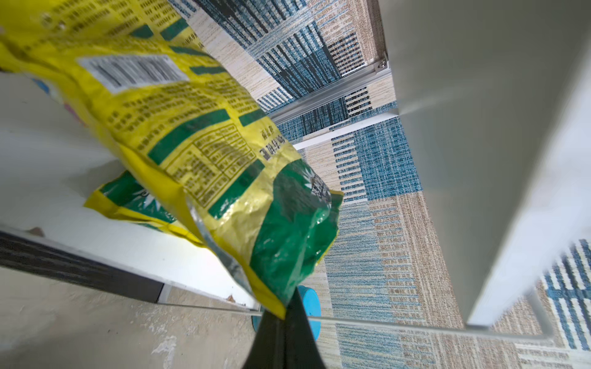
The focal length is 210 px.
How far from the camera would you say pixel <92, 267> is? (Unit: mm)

230 mm

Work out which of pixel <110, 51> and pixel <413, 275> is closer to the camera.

pixel <110, 51>

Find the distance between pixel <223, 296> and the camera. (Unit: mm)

169 mm

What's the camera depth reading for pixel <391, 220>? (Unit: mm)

501 mm

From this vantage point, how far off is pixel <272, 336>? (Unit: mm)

65 mm

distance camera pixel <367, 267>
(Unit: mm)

516 mm

